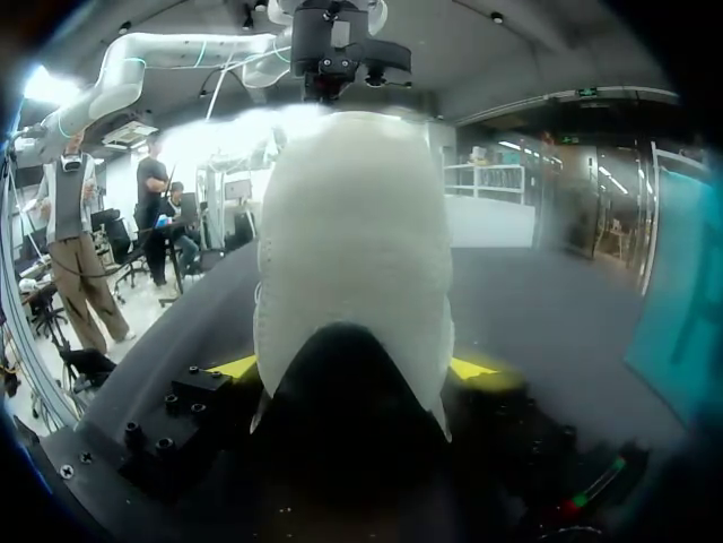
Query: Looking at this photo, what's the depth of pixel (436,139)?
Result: The camera sees pixel (436,139) at a depth of 430.0 cm.
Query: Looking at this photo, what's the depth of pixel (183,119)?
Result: The camera sees pixel (183,119) at a depth of 300.9 cm.
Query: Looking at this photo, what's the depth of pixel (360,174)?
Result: The camera sees pixel (360,174) at a depth of 7.1 cm.
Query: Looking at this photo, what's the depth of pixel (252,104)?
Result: The camera sees pixel (252,104) at a depth of 338.3 cm.
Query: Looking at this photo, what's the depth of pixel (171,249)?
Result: The camera sees pixel (171,249) at a depth of 176.1 cm.
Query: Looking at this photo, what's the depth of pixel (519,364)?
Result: The camera sees pixel (519,364) at a depth of 12.3 cm.
